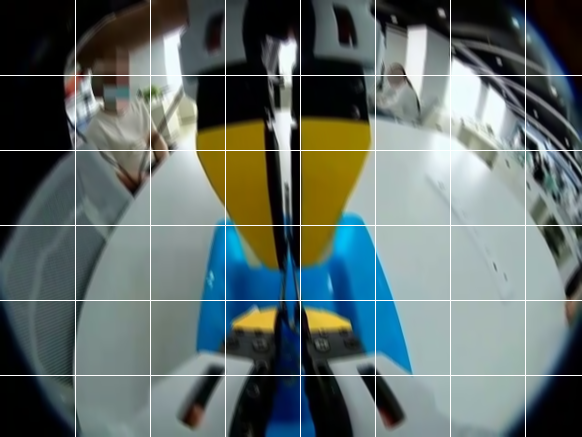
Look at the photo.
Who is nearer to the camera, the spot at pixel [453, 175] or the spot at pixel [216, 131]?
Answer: the spot at pixel [216, 131]
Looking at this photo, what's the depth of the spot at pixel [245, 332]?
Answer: 76 millimeters
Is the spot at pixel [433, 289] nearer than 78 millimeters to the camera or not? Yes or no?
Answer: no
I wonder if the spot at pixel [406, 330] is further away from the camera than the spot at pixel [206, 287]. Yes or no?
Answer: yes
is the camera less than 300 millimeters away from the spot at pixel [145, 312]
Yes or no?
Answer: yes
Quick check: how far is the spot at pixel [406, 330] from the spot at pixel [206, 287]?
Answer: 169 millimeters
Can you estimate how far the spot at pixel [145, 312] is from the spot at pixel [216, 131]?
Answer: 191 millimeters
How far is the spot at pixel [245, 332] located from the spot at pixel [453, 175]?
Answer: 528 millimeters
